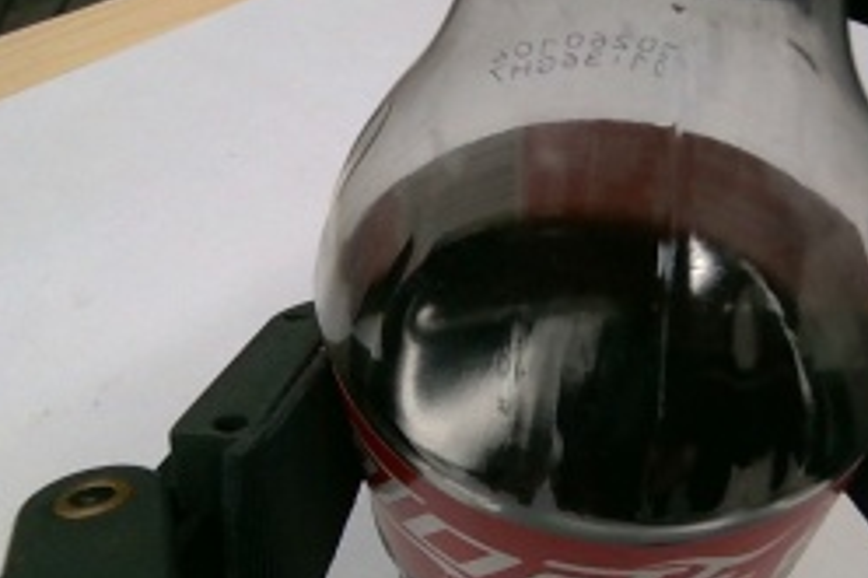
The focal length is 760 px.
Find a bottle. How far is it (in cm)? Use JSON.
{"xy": [621, 299], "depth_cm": 7.0}
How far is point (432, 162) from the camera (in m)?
0.07
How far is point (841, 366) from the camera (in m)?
0.08
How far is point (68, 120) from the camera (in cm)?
33.8
